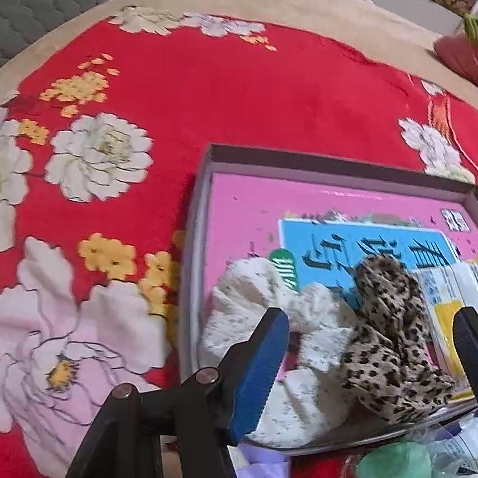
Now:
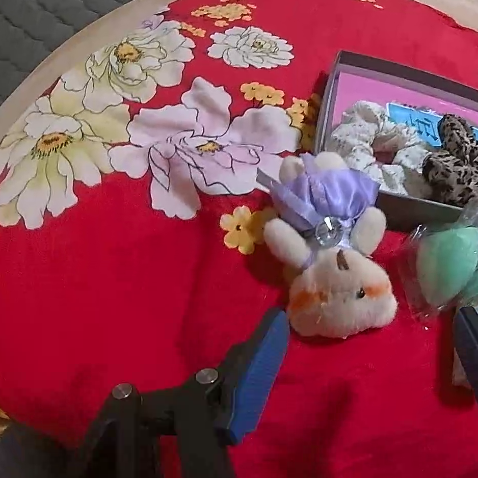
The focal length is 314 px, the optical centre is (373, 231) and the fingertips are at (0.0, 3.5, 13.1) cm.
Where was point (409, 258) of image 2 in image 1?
out of view
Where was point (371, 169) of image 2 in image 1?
[271, 391]
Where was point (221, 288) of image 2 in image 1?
out of view
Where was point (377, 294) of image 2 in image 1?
out of view
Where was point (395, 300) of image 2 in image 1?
out of view
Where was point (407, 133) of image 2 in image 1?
[312, 310]
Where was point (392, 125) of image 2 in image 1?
[287, 296]
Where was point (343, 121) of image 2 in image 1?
[217, 305]
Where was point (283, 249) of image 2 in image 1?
out of view
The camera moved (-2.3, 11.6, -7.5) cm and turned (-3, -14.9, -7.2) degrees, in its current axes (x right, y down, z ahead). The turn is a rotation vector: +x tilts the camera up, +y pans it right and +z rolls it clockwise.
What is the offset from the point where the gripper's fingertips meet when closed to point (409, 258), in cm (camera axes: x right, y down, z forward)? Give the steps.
Match in image 1: out of view, so can't triangulate
Estimated depth ≈ 20.3 cm
Right of the camera = (x - centre x) * depth / focal length = (409 - 373) * 20.3 / 314 = 2.3 cm
Down from the camera = (y - centre y) * depth / focal length = (258 - 231) * 20.3 / 314 = 1.7 cm
Offset = (right, down, depth) - fingertips = (2.3, 1.7, 20.3) - (0.0, 3.5, 13.1) = (2.3, -1.8, 7.2) cm
Between the fingers? no
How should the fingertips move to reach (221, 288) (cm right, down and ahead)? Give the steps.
Match in image 1: out of view, so can't triangulate
Estimated depth ≈ 16.0 cm
Right of the camera ≈ -8.5 cm
Down from the camera ≈ 3.2 cm
Offset = (right, down, depth) - fingertips = (-8.5, 3.2, 16.0) - (0.0, 3.5, 13.1) = (-8.5, -0.3, 2.9) cm
Between the fingers? no
